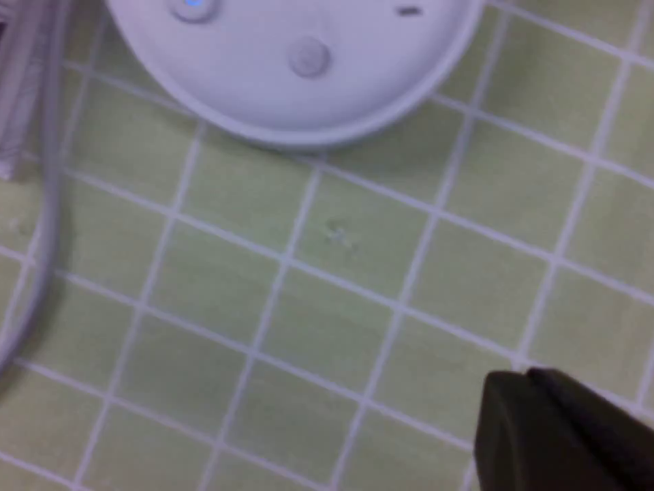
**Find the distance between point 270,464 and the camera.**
~247 mm.

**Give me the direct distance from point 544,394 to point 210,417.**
~173 mm.

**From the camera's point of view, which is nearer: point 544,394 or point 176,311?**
Point 544,394.

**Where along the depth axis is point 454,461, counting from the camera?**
~247 mm.

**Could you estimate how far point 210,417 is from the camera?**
~246 mm.

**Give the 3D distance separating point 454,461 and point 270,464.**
~74 mm.

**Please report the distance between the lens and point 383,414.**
~246 mm.

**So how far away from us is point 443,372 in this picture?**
~246 mm.

